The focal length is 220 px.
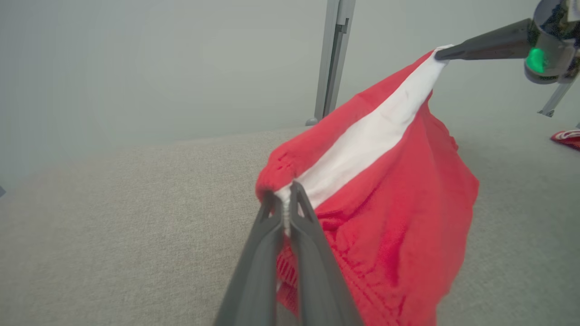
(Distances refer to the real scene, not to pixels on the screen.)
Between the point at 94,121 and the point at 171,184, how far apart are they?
44.7cm

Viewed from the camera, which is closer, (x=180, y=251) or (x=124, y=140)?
(x=180, y=251)

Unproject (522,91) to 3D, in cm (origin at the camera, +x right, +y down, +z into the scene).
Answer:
(81.7, -23.1, 75.1)

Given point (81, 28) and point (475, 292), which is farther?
point (81, 28)

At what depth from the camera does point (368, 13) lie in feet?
1.731

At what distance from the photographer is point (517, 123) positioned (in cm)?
40.5

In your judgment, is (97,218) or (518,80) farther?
(518,80)

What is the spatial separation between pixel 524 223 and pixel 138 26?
0.639 metres

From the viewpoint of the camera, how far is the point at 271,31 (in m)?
0.496

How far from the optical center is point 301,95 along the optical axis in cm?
60.5

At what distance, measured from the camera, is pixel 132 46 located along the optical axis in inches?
17.25

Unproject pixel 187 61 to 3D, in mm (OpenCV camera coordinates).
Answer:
(-223, -209, 486)

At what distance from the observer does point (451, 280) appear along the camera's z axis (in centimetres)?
15.7

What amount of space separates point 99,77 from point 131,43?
0.346ft

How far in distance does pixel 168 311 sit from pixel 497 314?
0.219 meters

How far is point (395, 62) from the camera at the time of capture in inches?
24.42

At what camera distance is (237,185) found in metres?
0.240
